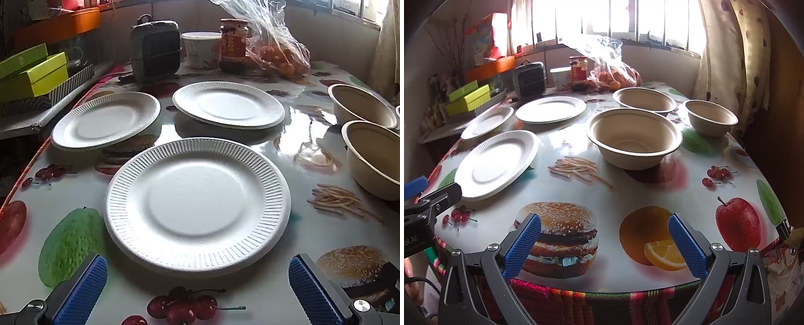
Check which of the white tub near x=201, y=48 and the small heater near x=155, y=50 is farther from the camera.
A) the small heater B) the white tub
B)

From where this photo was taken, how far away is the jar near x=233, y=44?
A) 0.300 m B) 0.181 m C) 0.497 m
C)

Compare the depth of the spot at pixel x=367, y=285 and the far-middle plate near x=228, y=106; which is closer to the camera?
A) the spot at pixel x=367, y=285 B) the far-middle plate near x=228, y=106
A)

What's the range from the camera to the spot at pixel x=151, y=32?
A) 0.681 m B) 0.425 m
B)

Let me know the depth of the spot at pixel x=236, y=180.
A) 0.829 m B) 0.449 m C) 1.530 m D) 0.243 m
D)

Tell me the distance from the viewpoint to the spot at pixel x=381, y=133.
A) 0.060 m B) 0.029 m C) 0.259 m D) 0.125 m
C)

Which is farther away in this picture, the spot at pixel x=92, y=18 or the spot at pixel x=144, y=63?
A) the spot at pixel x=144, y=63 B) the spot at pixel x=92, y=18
B)

